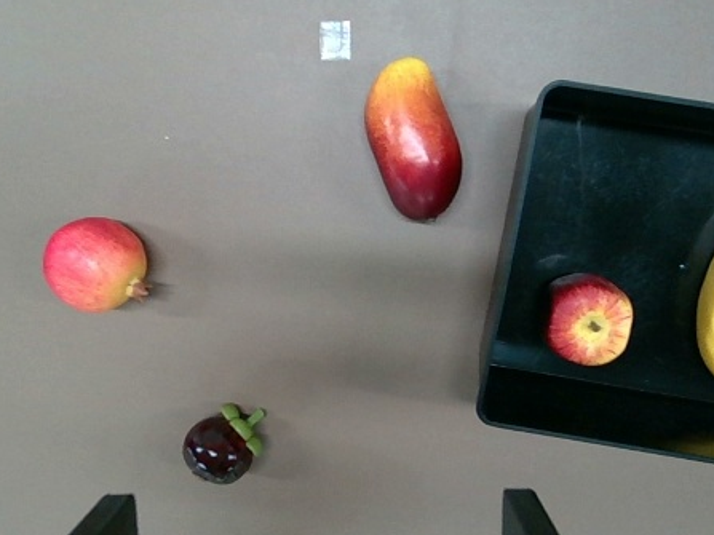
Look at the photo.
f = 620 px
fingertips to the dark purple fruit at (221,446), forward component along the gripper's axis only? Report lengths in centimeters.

The dark purple fruit at (221,446) is 35.0 centimeters ahead.

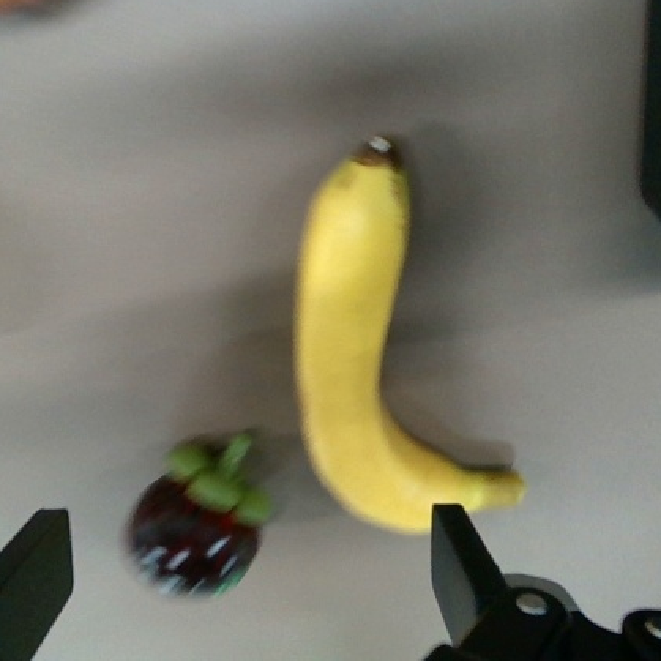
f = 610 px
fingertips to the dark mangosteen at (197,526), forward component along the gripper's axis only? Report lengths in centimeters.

The dark mangosteen at (197,526) is 9.7 centimeters ahead.

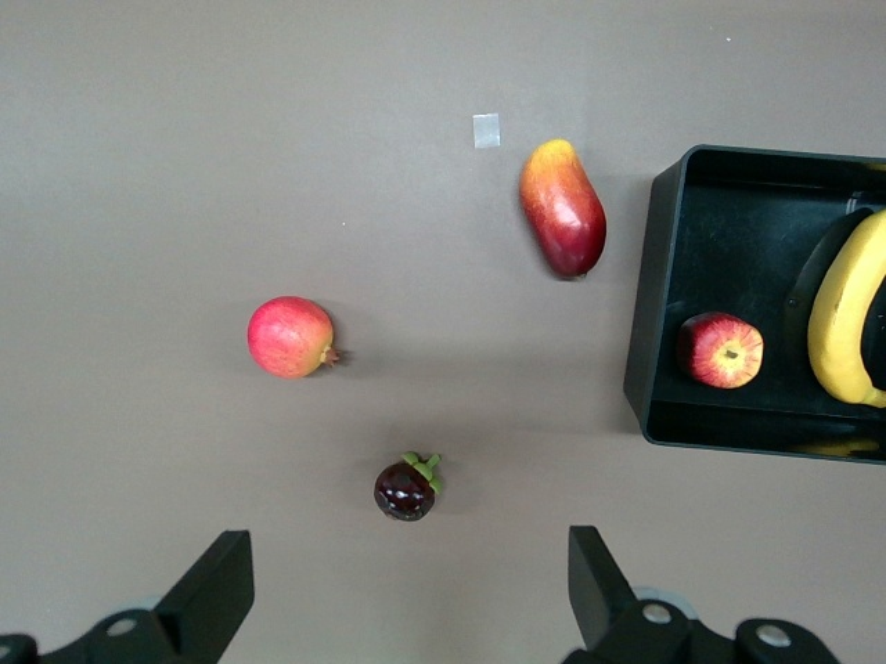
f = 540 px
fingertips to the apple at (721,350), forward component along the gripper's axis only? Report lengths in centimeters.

The apple at (721,350) is 30.0 centimeters ahead.

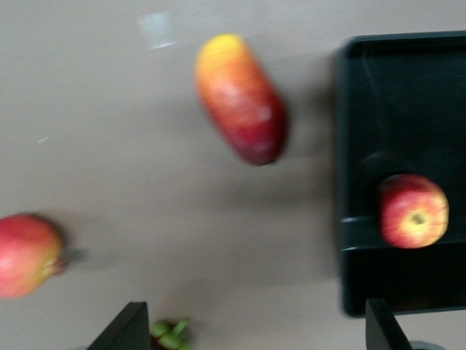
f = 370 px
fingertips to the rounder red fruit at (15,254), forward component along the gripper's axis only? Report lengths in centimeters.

The rounder red fruit at (15,254) is 17.3 centimeters ahead.

